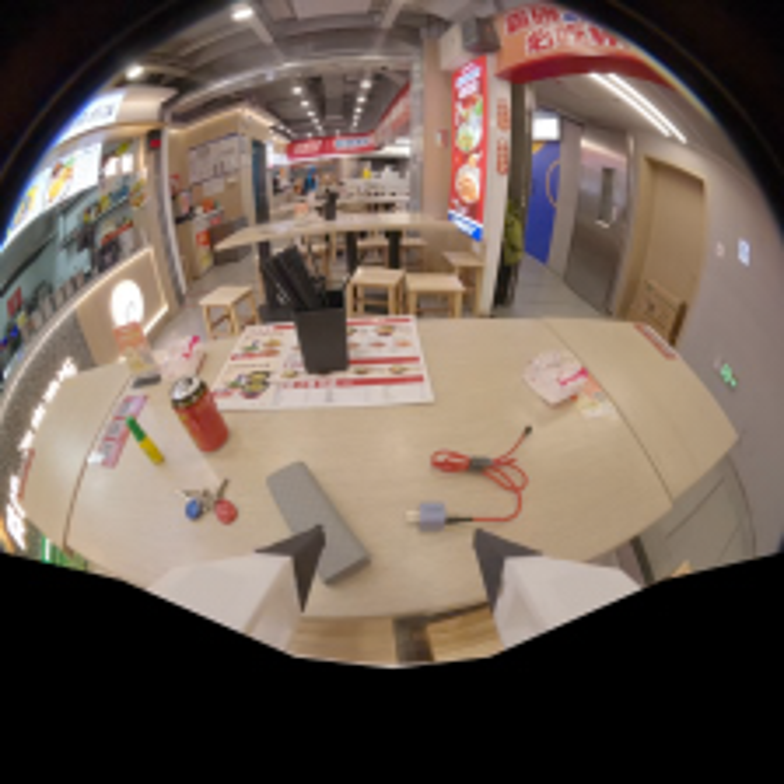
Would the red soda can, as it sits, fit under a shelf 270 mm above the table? Yes.
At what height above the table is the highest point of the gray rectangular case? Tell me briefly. It reaches 29 mm.
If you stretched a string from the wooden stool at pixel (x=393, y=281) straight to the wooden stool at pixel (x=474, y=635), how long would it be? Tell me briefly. Approximately 1706 mm.
